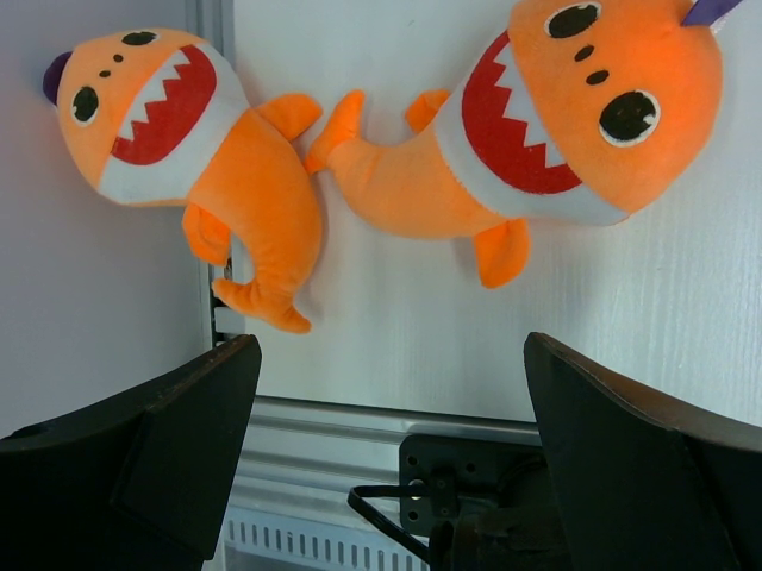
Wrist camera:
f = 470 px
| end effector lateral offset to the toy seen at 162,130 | 13 centimeters left. |
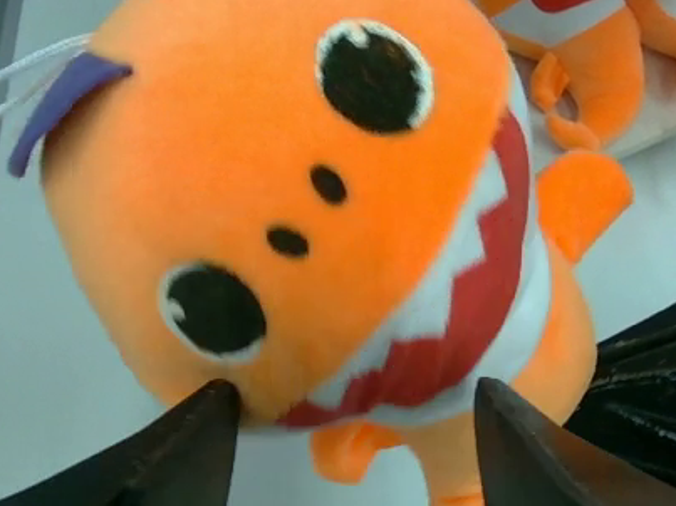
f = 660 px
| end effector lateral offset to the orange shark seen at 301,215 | 1 centimeter left. |
